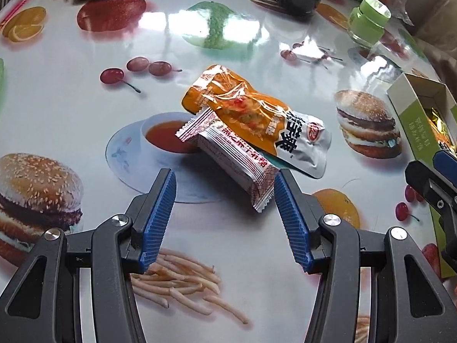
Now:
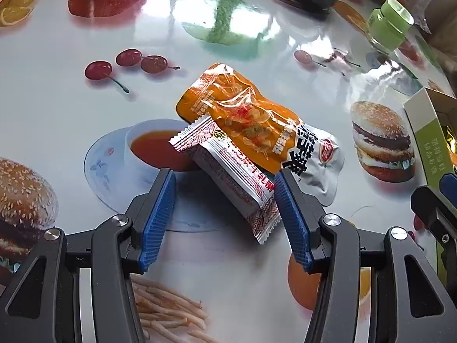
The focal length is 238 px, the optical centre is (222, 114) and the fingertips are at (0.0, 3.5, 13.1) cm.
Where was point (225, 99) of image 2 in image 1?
[222, 93]
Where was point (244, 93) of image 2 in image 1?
[238, 87]
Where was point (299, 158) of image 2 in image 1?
[289, 138]
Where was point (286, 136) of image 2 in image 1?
[276, 120]
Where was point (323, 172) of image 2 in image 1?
[312, 149]
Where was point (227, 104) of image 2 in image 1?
[225, 97]
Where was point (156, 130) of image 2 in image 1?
[167, 121]
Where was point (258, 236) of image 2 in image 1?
[256, 205]
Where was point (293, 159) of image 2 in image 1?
[284, 138]
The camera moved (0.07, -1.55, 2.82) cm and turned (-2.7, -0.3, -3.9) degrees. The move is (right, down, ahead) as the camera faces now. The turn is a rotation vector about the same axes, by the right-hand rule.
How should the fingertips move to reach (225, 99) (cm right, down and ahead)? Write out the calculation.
In image 1: (222, 93)
Lens distortion: small
Without the rotation = (222, 93) rotated by (2.7, 0.3, 3.9) degrees = (225, 82)
Disparity in y = 82 − 99 = -17 px
Pixels from centre = 82 − 114 = -32 px
Depth = (focal length × move down − pixels from centre × move ahead) / disparity = (238 × (-1.55) − (-32) × 2.82) / (-17) = (-368.9 − (-90.24)) / (-17) = -278.66 / (-17) = 16.4 cm
Right of the camera = (x − centre x) × depth / focal length = (225 − 222) × 16.4 / 238 = 0.2 cm
Down from the camera = (y − centre y) × depth / focal length = (99 − 114) × 16.4 / 238 = -1.0 cm
Offset = (right, down, depth) − fingertips = (0.2, -1.0, 16.4) − (0.0, 3.5, 13.1) = (0.2, -4.5, 3.3) cm
If I closed now, would that point be between the fingertips? no
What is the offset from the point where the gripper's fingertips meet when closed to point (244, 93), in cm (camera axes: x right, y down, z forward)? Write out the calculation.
In image 1: (238, 87)
Lens distortion: small
Without the rotation = (238, 87) rotated by (2.7, 0.3, 3.9) degrees = (242, 77)
Disparity in y = 77 − 93 = -16 px
Pixels from centre = 77 − 114 = -37 px
Depth = (focal length × move down − pixels from centre × move ahead) / disparity = (238 × (-1.55) − (-37) × 2.82) / (-16) = (-368.9 − (-104.34)) / (-16) = -264.56 / (-16) = 16.5 cm
Right of the camera = (x − centre x) × depth / focal length = (244 − 222) × 16.5 / 238 = 1.5 cm
Down from the camera = (y − centre y) × depth / focal length = (93 − 114) × 16.5 / 238 = -1.5 cm
Offset = (right, down, depth) − fingertips = (1.5, -1.5, 16.5) − (0.0, 3.5, 13.1) = (1.5, -5.0, 3.4) cm
If I closed now, would that point be between the fingertips? no
